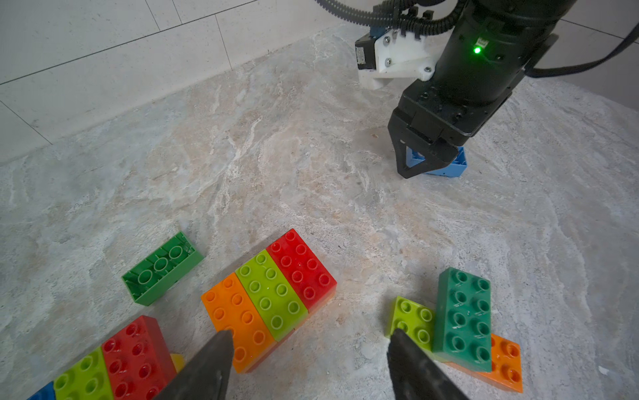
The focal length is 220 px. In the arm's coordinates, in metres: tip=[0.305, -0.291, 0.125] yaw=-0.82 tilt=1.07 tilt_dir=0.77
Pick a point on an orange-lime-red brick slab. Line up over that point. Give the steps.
Orange-lime-red brick slab: pixel (269, 298)
Going straight down, the gripper lands at: (315, 354)
Error right in the image ≈ -0.036 m
Error up in the image ≈ 0.033 m
Image right, in the arm's axes = (cos(yaw), sin(yaw)) = (cos(-0.82), sin(-0.82)) = (0.682, -0.731)
Image up, in the arm's axes = (-sin(yaw), cos(yaw)) = (0.731, 0.682)
Move = error right × image right + error up × image up = -0.036 × (0.682, -0.731) + 0.033 × (0.731, 0.682) = (0.000, 0.049) m
New position = tip + move = (0.305, -0.291) + (0.000, 0.049) = (0.305, -0.242) m
Length of the move = √(0.000² + 0.049²) = 0.049 m
Lined up to begin with (within 0.02 m)? 0.049 ≥ 0.02, so no
